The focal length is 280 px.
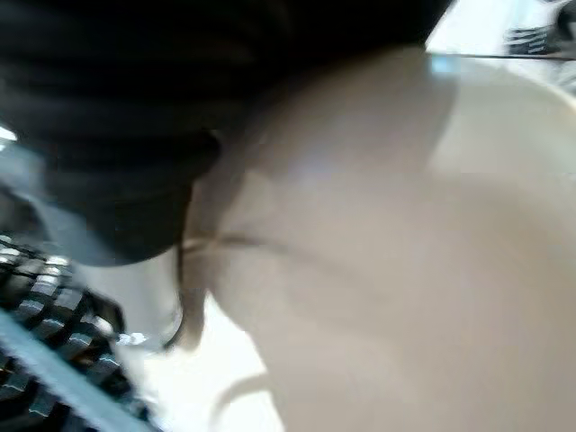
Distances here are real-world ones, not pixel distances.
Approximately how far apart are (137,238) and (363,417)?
0.434 feet

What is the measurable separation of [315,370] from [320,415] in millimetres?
21

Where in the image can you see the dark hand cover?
(118, 135)

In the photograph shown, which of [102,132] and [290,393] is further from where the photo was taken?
[290,393]

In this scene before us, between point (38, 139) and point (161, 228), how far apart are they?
48mm

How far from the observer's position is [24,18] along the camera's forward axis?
0.215 feet

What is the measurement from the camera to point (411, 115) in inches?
5.62

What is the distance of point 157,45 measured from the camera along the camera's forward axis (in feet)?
0.27

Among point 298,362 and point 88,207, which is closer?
point 88,207

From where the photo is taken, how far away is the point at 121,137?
9.1cm

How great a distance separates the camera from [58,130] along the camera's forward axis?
8.4cm

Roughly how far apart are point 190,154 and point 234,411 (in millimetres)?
133

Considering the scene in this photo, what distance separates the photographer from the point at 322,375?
0.14m

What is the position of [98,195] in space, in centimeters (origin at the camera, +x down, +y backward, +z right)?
(-1.2, -9.7, -6.0)

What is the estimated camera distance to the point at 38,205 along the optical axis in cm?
10.0

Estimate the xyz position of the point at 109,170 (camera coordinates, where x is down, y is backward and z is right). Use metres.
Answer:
(-0.020, -0.094, -0.055)

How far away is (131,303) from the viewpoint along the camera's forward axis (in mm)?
135

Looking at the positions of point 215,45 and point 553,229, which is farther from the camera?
point 553,229
